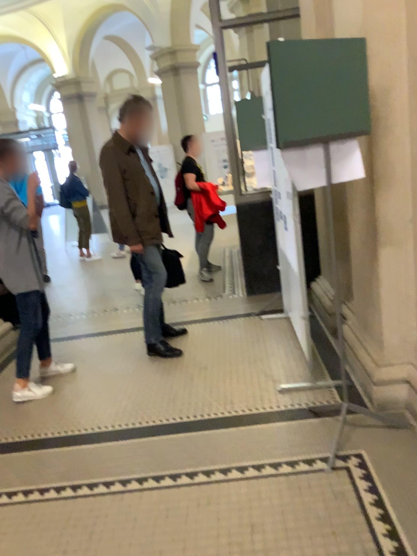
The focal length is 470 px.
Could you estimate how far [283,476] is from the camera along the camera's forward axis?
83.2 inches

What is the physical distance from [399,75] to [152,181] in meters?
1.98

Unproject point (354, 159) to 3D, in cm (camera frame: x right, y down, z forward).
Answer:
(66, -53, 211)

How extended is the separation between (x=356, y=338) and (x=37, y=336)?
2.12 m

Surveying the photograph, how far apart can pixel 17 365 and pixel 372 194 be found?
2491mm

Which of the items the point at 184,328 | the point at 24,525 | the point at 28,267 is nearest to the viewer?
the point at 24,525

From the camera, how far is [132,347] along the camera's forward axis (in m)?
3.91

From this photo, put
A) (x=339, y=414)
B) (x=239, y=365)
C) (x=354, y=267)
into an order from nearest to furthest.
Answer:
(x=339, y=414), (x=354, y=267), (x=239, y=365)

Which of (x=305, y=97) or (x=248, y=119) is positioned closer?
(x=305, y=97)

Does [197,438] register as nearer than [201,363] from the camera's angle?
Yes

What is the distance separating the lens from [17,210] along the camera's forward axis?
2995 mm

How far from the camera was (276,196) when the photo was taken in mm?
2612

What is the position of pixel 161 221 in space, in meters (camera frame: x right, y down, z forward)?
(-0.38, -0.45, 3.78)

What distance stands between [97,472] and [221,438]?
65 centimetres

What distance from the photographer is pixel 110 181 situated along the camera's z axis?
11.3ft

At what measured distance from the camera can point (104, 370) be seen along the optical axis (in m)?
3.52

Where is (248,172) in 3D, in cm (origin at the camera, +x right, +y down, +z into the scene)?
(34, -89, 397)

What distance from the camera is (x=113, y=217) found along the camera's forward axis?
348 cm

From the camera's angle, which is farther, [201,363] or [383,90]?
[201,363]

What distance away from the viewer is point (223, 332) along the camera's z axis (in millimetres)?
3961

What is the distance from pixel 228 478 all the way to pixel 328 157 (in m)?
1.51

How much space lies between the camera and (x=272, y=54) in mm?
1857

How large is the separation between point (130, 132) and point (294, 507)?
267 cm
